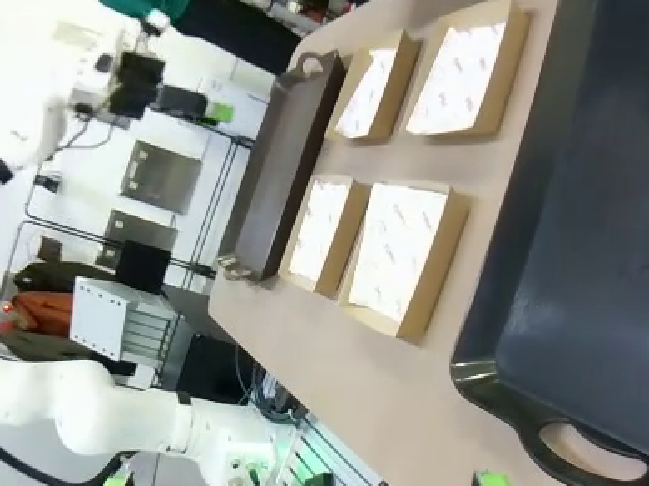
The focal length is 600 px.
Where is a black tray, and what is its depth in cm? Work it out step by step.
Position in the image: (243, 250)
Endpoints: (243, 278), (317, 55)
Size in the image = sqrt((317 - 243)**2 + (278 - 55)**2) = 235 px
Physical size ~ 41.3 cm
Distance = focal length * physical size / size in the image = 600 * 41.3 / 235 = 105.4 cm
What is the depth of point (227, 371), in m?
1.884
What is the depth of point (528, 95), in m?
0.477
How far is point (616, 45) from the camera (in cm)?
38.3
